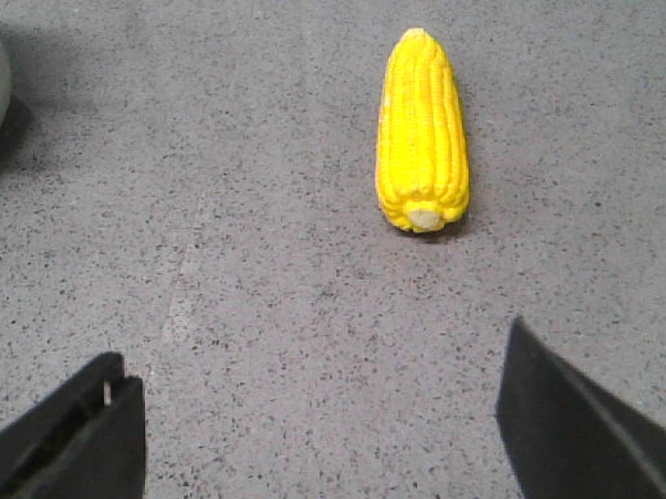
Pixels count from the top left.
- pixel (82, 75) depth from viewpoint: 47.4cm
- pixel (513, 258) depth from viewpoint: 35.5cm
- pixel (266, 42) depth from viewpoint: 49.7cm
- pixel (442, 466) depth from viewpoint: 28.2cm
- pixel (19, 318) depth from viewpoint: 33.3cm
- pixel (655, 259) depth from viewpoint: 35.2cm
